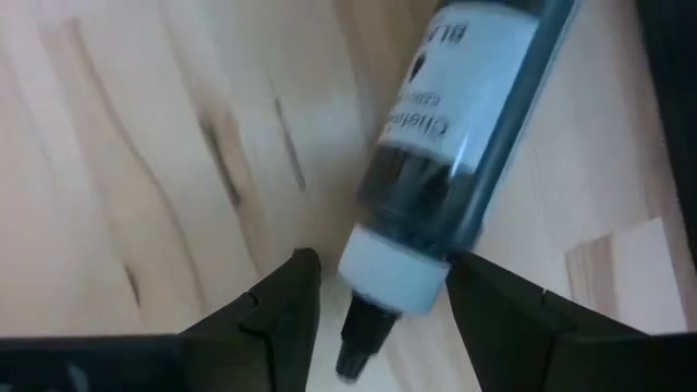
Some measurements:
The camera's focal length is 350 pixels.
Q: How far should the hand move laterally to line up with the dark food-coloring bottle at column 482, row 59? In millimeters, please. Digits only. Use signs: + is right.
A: +20
